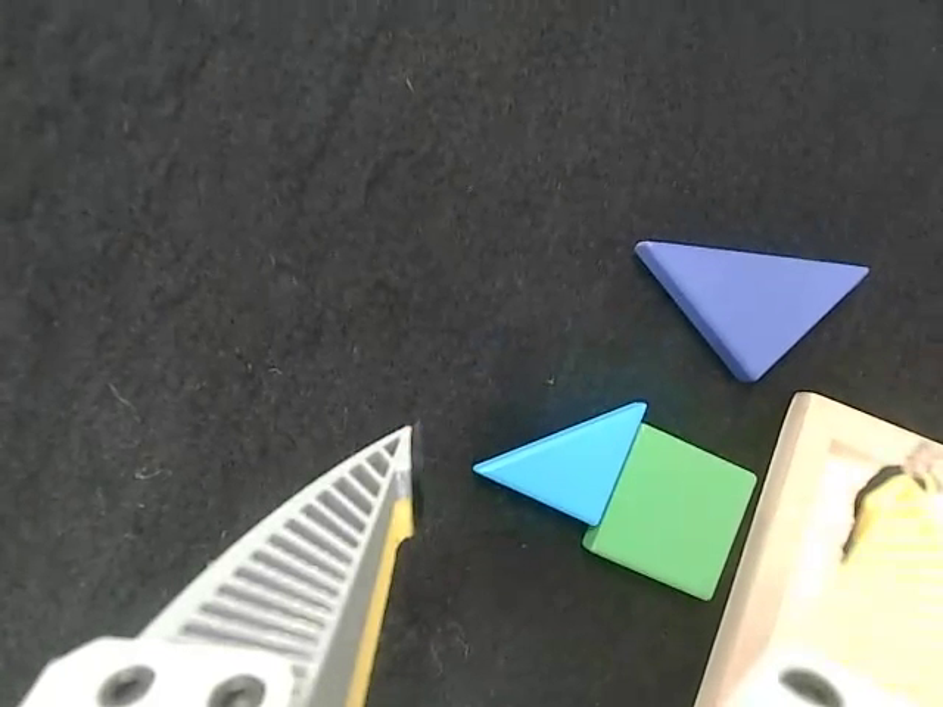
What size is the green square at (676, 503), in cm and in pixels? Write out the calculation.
True size ≈ 3.4 cm
Opposite edges: (645, 574), (700, 450)
Size in pixels = √((700 - 645)² + (574 - 450)²) = 136 px
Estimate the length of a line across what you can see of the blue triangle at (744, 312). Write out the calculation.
True size ≈ 3.3 cm
Opposite edges: (737, 378), (752, 254)
Size in pixels = √((752 - 737)² + (378 - 254)²) = 125 px
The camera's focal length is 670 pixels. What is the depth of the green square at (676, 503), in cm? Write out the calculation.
Depth = focal length · true size / size in pixels = 670 · 3.4 / 136 = 16.8 cm
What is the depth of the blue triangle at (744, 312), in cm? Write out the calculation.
Depth = focal length · true size / size in pixels = 670 · 3.3 / 125 = 17.7 cm
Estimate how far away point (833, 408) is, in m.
0.181
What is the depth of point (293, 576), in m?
0.092
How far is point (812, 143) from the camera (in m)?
0.188
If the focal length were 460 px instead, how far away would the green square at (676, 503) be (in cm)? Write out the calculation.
Depth = focal length · true size / size in pixels = 460 · 3.4 / 136 = 11.5 cm
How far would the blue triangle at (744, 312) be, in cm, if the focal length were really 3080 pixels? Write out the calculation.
Depth = focal length · true size / size in pixels = 3080 · 3.3 / 125 = 81.3 cm
